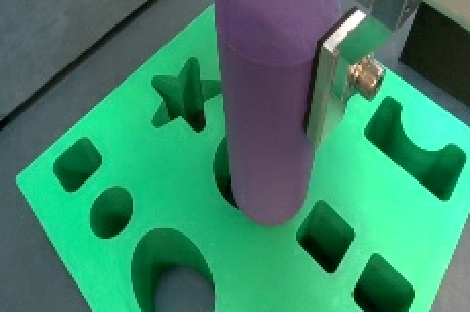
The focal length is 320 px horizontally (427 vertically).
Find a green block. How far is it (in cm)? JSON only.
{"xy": [338, 296], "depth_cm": 17.3}
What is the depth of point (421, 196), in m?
0.20
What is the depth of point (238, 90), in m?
0.12
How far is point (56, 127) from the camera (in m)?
0.28
